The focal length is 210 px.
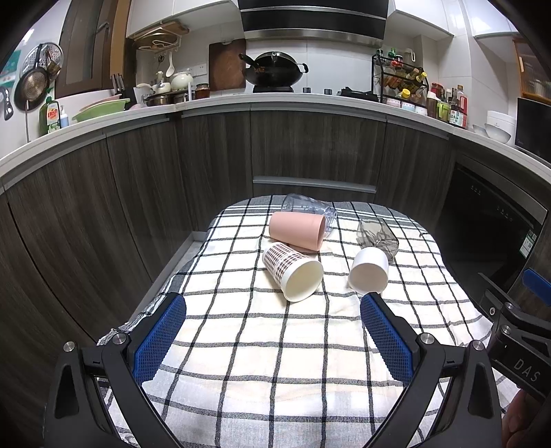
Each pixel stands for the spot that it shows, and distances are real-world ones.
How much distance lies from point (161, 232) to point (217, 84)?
42.55 inches

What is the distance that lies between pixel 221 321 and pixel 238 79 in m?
1.464

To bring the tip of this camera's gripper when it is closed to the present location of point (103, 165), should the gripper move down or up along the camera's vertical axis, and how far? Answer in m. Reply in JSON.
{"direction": "up", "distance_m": 0.257}

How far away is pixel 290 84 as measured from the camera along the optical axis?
93.3cm

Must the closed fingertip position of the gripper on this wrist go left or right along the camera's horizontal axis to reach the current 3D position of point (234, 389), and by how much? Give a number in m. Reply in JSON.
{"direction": "left", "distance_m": 0.046}

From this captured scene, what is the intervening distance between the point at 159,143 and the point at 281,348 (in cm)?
92.3

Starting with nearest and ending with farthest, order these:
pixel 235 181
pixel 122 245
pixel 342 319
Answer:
pixel 342 319 < pixel 122 245 < pixel 235 181

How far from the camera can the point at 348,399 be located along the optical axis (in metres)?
0.185

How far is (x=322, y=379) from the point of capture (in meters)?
0.212

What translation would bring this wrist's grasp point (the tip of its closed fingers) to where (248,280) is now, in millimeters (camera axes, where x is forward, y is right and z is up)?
(232, -42, -46)

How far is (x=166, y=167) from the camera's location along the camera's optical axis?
87.2 cm

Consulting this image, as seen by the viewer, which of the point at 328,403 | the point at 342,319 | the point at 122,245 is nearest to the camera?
the point at 328,403

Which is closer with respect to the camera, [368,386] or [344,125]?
[368,386]

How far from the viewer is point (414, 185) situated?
85.2 centimetres

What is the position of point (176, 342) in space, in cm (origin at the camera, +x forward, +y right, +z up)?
(25.0, -13.7, -15.4)

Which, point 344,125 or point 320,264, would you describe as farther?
point 344,125

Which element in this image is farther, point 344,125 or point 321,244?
point 344,125

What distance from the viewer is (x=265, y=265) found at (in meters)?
0.366

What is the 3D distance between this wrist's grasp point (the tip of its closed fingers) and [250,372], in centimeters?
16.8

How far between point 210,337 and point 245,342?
50 mm

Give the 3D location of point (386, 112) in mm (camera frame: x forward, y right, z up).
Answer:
(687, 477, 510)

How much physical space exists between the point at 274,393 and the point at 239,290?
0.182 metres

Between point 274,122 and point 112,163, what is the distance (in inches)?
26.11

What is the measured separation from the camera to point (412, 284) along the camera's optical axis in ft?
1.116

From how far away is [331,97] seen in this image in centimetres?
69.9

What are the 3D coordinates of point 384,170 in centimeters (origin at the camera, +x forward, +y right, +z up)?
(85.3, 51.4, 29.3)

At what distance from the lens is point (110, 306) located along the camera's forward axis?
1.872 feet
